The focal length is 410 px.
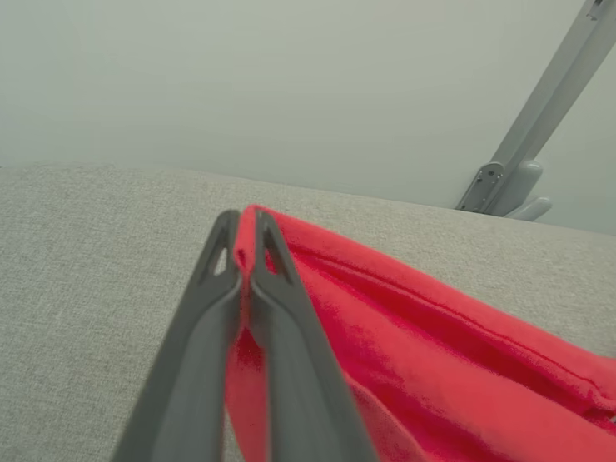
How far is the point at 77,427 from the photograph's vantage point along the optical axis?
7.82 inches

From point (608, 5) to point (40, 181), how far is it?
0.650 metres

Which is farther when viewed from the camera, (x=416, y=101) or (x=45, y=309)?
(x=416, y=101)

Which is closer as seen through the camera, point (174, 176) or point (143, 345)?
point (143, 345)

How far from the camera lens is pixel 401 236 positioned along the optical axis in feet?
1.145

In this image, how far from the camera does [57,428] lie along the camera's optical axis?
7.74 inches

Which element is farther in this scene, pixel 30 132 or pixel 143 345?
pixel 30 132

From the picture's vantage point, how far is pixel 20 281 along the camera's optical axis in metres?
0.246

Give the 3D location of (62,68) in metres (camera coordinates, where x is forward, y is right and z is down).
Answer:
(0.547, -0.374, -0.250)

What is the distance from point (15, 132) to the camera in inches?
24.44

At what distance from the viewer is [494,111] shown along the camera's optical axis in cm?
60.3

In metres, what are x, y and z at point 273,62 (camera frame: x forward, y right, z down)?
(0.550, -0.046, -0.237)

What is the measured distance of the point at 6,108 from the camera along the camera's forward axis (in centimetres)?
59.6

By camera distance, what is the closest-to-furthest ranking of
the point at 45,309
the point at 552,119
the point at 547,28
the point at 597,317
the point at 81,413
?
the point at 81,413 < the point at 45,309 < the point at 597,317 < the point at 547,28 < the point at 552,119

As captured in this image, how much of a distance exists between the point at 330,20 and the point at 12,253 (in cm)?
45.1

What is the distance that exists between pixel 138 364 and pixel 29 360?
6.4 cm

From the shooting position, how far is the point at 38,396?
20.4 cm

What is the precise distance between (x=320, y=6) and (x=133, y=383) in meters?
0.475

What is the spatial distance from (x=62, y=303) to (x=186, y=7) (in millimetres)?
423

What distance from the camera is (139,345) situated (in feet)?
0.769

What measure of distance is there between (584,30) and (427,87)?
18.5 cm

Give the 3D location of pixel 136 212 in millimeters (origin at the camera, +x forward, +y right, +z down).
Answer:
(307, -136, -15)

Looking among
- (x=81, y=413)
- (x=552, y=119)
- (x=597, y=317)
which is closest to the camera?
(x=81, y=413)
